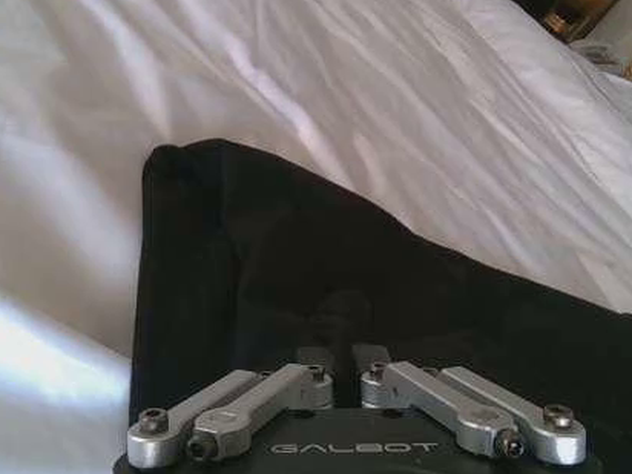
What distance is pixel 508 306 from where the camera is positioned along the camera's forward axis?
44.9 cm

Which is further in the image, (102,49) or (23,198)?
(102,49)

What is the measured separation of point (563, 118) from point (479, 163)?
0.545 meters

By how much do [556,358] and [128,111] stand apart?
0.334m

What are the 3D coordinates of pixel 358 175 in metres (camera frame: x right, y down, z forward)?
(0.034, -0.050, 0.488)

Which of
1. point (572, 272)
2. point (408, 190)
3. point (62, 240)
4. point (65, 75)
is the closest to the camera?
point (62, 240)

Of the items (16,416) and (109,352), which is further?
(109,352)

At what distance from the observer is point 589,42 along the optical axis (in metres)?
2.382

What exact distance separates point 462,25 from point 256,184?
1029 mm

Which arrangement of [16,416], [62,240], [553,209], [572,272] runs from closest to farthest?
[16,416], [62,240], [572,272], [553,209]

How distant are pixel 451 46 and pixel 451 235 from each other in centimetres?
61.4

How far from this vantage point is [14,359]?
0.205 metres

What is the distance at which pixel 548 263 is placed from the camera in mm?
586

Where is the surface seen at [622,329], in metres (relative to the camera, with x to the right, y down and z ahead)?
(0.248, 0.074, 0.497)

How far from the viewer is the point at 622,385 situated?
44.8cm

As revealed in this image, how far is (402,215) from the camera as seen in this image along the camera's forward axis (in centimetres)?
48.3

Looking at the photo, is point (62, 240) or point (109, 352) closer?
point (109, 352)

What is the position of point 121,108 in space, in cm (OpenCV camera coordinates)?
(-11.8, -7.8, 36.2)

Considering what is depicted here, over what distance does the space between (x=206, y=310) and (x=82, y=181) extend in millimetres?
90

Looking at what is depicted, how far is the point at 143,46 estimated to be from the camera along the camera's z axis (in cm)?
41.8

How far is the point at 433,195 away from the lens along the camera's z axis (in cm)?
54.1

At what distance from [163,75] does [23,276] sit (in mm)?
215

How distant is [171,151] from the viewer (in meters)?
0.343
